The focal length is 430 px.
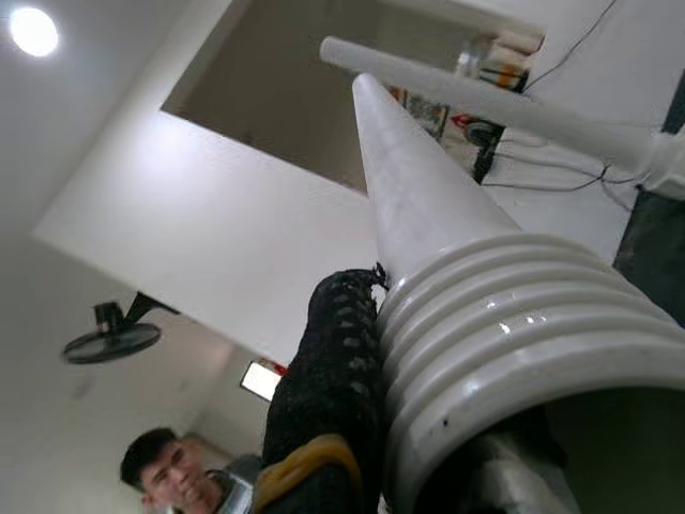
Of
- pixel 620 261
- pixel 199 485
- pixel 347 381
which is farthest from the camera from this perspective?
pixel 199 485

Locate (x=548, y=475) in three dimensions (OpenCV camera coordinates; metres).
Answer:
(0.028, 0.031, 0.058)

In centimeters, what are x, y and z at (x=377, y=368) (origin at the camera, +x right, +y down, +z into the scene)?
(0.6, 1.9, 6.6)

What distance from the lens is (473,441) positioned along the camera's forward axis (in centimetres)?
6.1

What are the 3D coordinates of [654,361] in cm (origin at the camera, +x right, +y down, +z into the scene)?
(4.7, 1.7, 6.4)

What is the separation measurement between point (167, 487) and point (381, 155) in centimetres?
116.5

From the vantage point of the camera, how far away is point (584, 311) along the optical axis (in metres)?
0.07

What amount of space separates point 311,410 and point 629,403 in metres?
0.06

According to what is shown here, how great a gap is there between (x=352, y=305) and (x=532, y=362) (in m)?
0.03

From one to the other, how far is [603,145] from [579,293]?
0.37 meters

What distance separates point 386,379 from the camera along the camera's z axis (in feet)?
0.22

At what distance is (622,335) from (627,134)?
1.259ft

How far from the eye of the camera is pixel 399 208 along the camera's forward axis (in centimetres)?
10.8

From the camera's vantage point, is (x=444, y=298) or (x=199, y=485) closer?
(x=444, y=298)

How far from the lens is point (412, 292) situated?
7.2 cm

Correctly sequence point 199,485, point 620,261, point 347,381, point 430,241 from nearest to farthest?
point 347,381
point 430,241
point 620,261
point 199,485

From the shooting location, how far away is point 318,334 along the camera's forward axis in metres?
0.07

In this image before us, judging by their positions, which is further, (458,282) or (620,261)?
(620,261)

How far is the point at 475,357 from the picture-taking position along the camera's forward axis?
0.06 metres

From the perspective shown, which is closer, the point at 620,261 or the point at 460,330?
the point at 460,330

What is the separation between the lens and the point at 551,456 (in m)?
0.06

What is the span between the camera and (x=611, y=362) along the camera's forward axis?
2.49 inches
